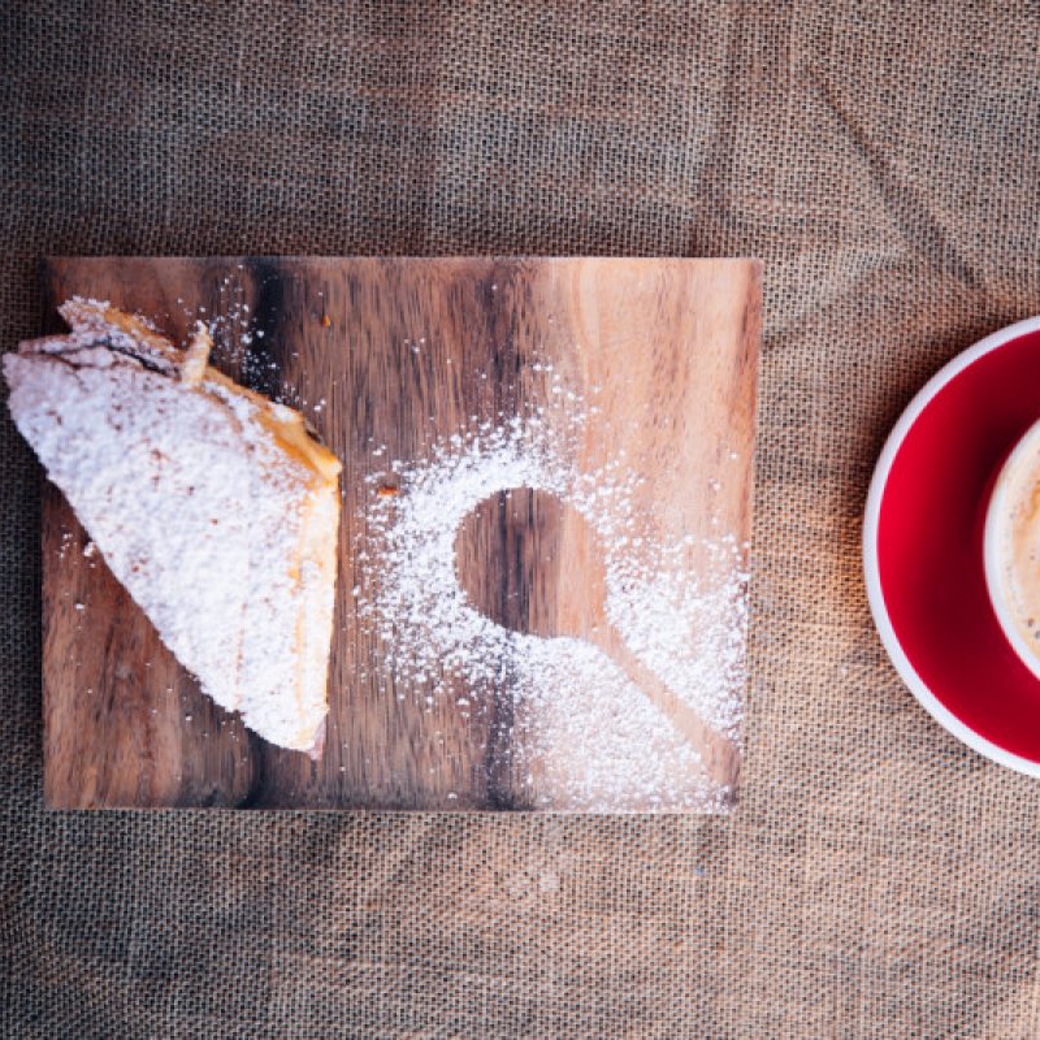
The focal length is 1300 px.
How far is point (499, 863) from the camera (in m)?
0.447
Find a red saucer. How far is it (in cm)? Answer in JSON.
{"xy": [949, 541], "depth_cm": 40.5}
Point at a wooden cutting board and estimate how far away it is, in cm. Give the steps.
Position in the image: (511, 550)
Edge pixels: (48, 701), (754, 414)
Size in pixels = sqrt((754 - 48)**2 + (701 - 414)**2) = 762 px
Real size ~ 24.6 cm
Distance = focal length * real size / size in pixels = 1300 * 24.6 / 762 = 42.0 cm
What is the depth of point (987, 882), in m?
0.450
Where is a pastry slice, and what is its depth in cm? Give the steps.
Position in the image: (194, 507)
Edge pixels: (63, 304), (319, 750)
Size in pixels = sqrt((319 - 63)**2 + (750 - 304)**2) = 514 px
Real size ~ 16.2 cm
Distance = focal length * real size / size in pixels = 1300 * 16.2 / 514 = 41.0 cm
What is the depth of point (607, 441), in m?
0.420
